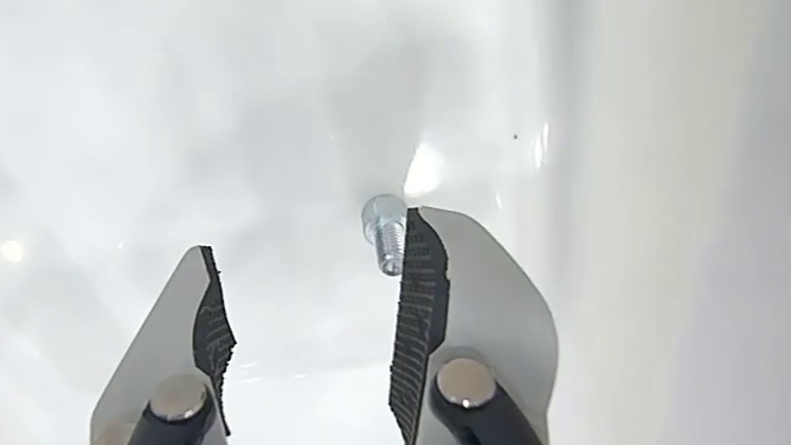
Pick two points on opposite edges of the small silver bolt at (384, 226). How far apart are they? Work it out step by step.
True size ~ 2.1 cm
Edges: (384, 194), (384, 273)
Size in the image = 273 - 194 = 79 px
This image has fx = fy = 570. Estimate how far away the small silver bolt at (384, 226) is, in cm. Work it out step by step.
Depth = focal length * true size / size in the image = 570 * 2.1 / 79 = 15.2 cm
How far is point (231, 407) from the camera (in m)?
0.214
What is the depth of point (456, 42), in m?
0.121
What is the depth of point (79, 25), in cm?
11.9
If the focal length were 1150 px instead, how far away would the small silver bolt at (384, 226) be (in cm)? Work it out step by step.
Depth = focal length * true size / size in the image = 1150 * 2.1 / 79 = 30.6 cm
